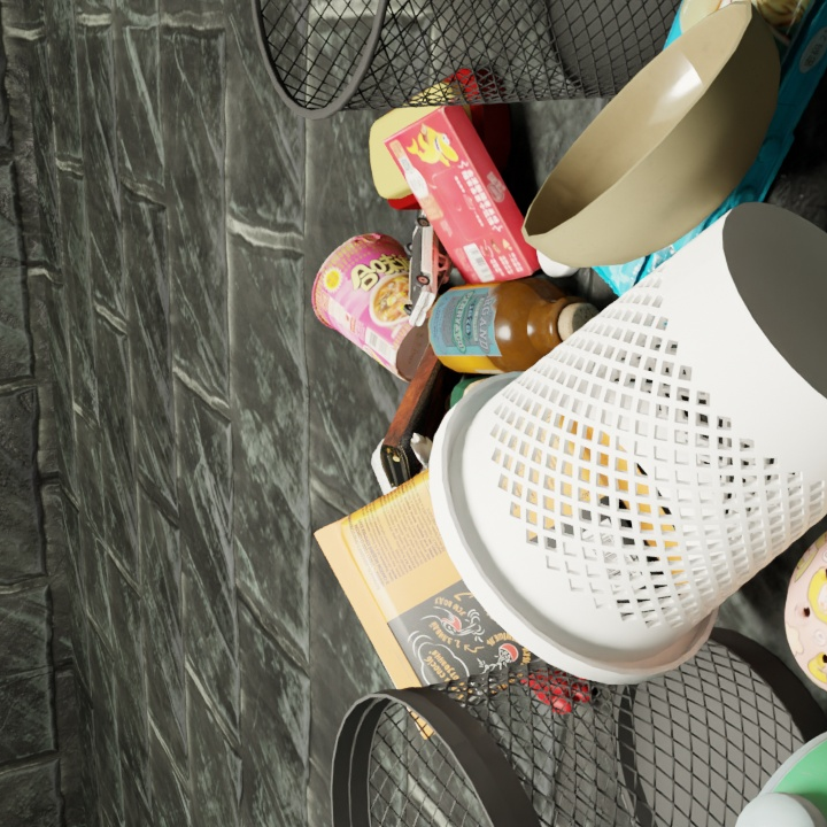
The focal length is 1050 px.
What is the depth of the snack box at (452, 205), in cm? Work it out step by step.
Edge pixels: (423, 117), (515, 279)
Real span ≈ 13.8 cm
Span in the image = √((515 − 423)² + (279 − 117)²) = 186 px
Distance from the camera = focal length × real span ÷ span in the image = 1050 × 13.8 ÷ 186 = 77.9 cm
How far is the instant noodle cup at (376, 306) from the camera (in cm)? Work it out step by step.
Edge pixels: (316, 272), (426, 352)
Real span ≈ 11.5 cm
Span in the image = √((426 − 316)² + (352 − 272)²) = 136 px
Distance from the camera = focal length × real span ÷ span in the image = 1050 × 11.5 ÷ 136 = 88.8 cm
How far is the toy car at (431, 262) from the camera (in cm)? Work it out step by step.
Edge pixels: (423, 212), (419, 326)
Real span ≈ 9.0 cm
Span in the image = √((423 − 419)² + (326 − 212)²) = 114 px
Distance from the camera = focal length × real span ÷ span in the image = 1050 × 9.0 ÷ 114 = 82.9 cm
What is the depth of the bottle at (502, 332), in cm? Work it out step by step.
Edge pixels: (428, 333), (597, 312)
Real span ≈ 12.0 cm
Span in the image = √((597 − 428)² + (333 − 312)²) = 170 px
Distance from the camera = focal length × real span ÷ span in the image = 1050 × 12.0 ÷ 170 = 74.1 cm
